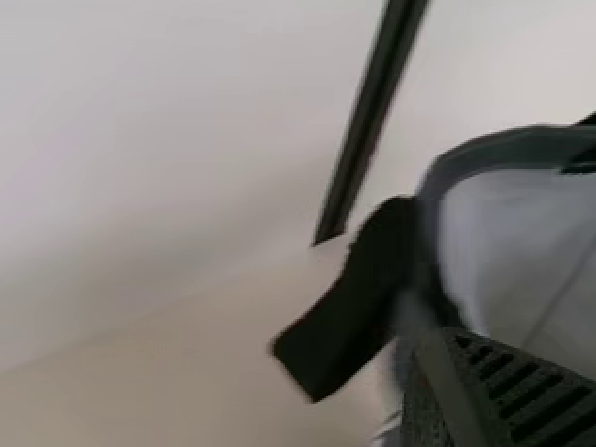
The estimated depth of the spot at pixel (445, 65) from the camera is 61.3 centimeters.
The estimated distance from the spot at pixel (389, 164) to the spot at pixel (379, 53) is 13.6 centimeters.
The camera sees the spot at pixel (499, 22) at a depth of 61.6 centimeters.
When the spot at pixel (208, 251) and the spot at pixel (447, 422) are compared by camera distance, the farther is the spot at pixel (208, 251).
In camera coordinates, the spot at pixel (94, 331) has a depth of 57.6 centimeters.
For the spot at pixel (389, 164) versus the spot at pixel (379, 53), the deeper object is the spot at pixel (389, 164).
